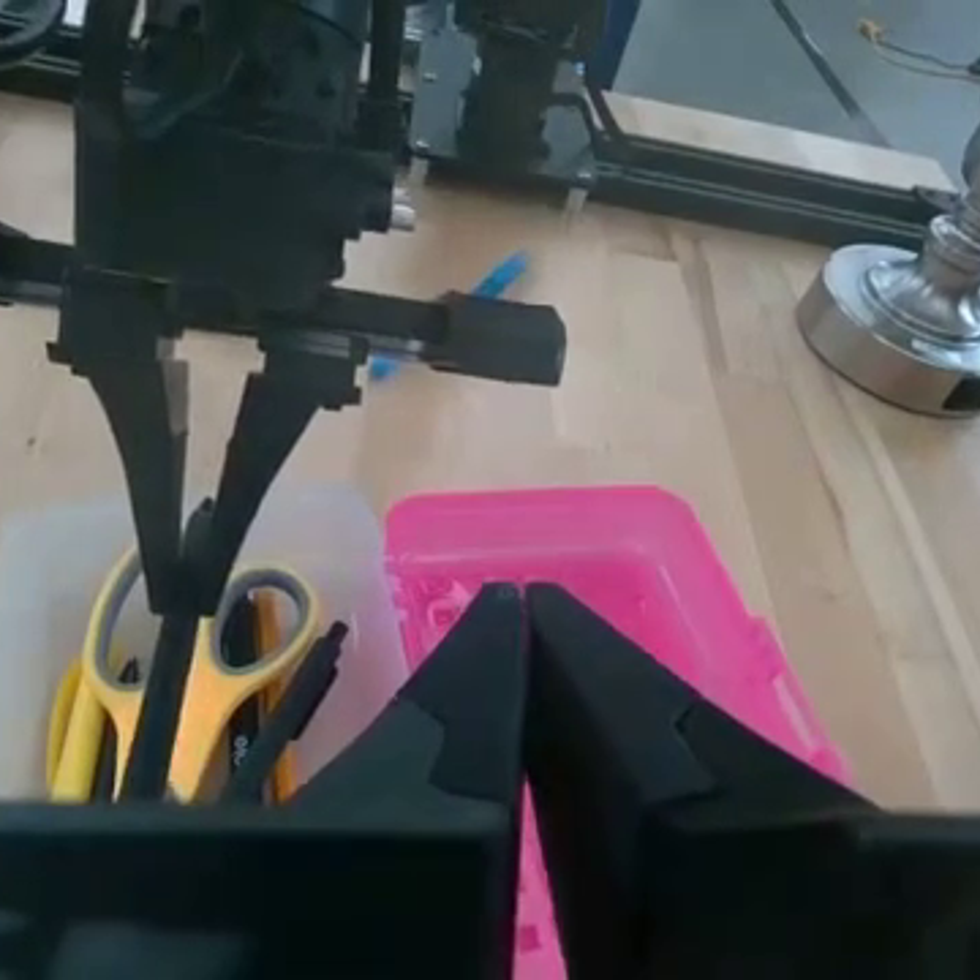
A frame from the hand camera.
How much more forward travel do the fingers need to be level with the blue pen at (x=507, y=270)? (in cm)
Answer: 43.7 cm more.
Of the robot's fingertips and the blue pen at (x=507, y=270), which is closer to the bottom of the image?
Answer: The robot's fingertips are nearer the bottom of the image than the blue pen at (x=507, y=270).
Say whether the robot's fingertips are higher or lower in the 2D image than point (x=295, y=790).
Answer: The robot's fingertips are higher in the 2D image.
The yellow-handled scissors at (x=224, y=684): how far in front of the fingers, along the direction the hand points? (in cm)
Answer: Close to 15.1 cm.
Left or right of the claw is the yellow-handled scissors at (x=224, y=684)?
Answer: My answer: left.
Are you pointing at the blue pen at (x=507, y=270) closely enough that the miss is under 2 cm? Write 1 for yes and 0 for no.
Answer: 0
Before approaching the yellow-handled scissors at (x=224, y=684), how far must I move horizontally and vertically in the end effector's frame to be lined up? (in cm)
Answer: It's 8.0 cm to the left and 10.6 cm down in the gripper's frame.
